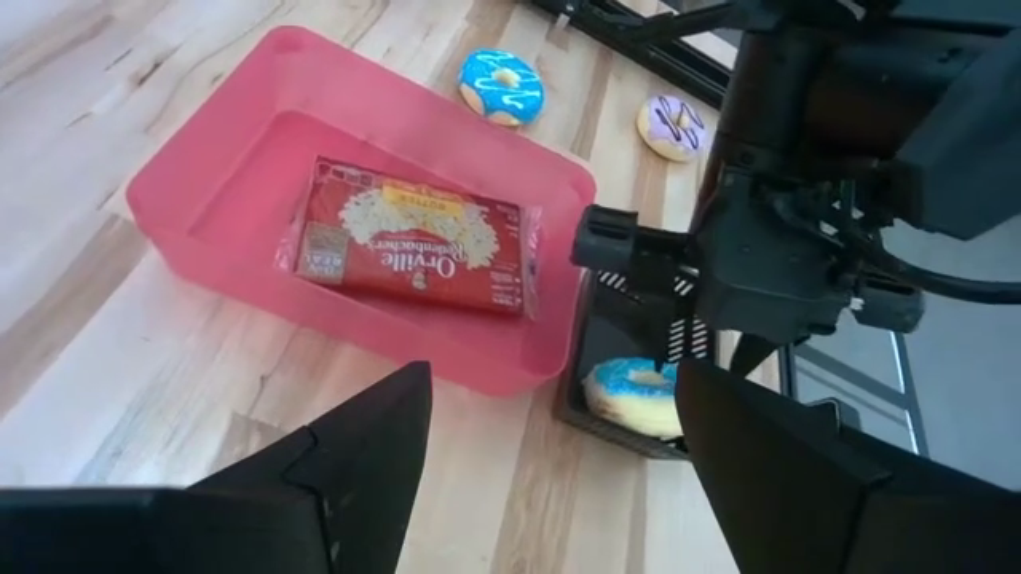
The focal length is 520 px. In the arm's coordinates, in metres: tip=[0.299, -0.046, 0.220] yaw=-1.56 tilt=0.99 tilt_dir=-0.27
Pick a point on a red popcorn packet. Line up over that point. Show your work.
Red popcorn packet: pixel (418, 257)
Where the gripper would land: (375, 538)
Offset right in the picture ≈ 0.001 m
Offset up in the picture ≈ 0.177 m
Picture right, in the arm's axes = (cos(yaw), sin(yaw)) = (cos(-1.56), sin(-1.56)) = (0.011, -1.000)
Picture up, in the arm's axes = (-sin(yaw), cos(yaw)) = (1.000, 0.011)
Move = offset right × picture right + offset up × picture up = 0.001 × (0.011, -1.000) + 0.177 × (1.000, 0.011) = (0.177, 0.001) m
New position = tip + move = (0.299, -0.046) + (0.177, 0.001) = (0.476, -0.045) m
Length of the move = √(0.177² + 0.001²) = 0.177 m
Lined up already (within 0.02 m)? 0.177 ≥ 0.02, so no
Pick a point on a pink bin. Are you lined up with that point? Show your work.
Pink bin: pixel (209, 198)
Where the gripper would land: (375, 538)
Offset right in the picture ≈ -0.139 m
Offset up in the picture ≈ 0.195 m
Picture right, in the arm's axes = (cos(yaw), sin(yaw)) = (cos(-1.56), sin(-1.56)) = (0.011, -1.000)
Picture up, in the arm's axes = (-sin(yaw), cos(yaw)) = (1.000, 0.011)
Move = offset right × picture right + offset up × picture up = -0.139 × (0.011, -1.000) + 0.195 × (1.000, 0.011) = (0.193, 0.141) m
New position = tip + move = (0.299, -0.046) + (0.193, 0.141) = (0.492, 0.095) m
Length of the move = √(0.193² + 0.141²) = 0.239 m
Lined up (within 0.02 m)? 0.239 ≥ 0.02, so no
